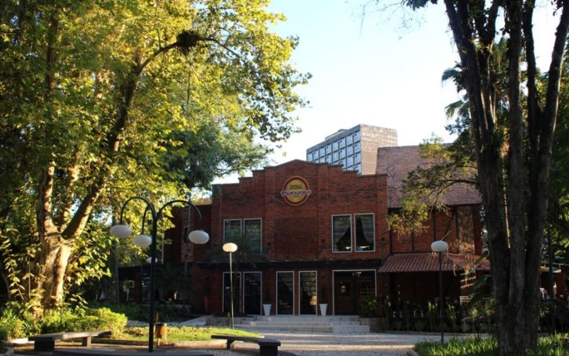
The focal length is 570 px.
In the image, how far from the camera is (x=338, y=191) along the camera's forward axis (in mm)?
29622

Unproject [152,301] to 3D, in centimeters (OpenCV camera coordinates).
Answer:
(-260, 243, 1123)

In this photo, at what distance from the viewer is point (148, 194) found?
17.7 metres

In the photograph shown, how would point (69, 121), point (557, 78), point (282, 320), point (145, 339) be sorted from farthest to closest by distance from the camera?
1. point (282, 320)
2. point (145, 339)
3. point (69, 121)
4. point (557, 78)

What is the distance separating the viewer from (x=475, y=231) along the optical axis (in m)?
27.6

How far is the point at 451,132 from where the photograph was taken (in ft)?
58.4

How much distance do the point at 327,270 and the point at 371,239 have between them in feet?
9.02

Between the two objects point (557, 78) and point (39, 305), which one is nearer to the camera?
point (557, 78)

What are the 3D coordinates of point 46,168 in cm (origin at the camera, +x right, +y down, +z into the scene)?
(-513, -21, 1233)

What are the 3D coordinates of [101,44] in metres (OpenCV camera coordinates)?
(-4.41, -3.22, 13.80)

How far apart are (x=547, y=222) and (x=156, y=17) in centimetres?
1228

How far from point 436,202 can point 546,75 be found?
5.01 m

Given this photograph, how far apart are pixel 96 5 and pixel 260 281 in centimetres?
1872

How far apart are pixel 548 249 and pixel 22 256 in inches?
622

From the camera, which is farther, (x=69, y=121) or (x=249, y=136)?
(x=249, y=136)

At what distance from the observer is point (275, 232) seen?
3006cm

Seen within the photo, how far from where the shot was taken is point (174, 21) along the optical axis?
15.8m

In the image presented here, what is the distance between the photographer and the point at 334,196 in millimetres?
29593

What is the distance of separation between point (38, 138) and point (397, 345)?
38.2 ft

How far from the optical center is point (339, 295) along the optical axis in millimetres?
28647

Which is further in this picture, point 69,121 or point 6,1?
point 69,121

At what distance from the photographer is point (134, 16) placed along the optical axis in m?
15.4

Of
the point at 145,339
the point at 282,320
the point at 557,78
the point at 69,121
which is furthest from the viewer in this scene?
the point at 282,320
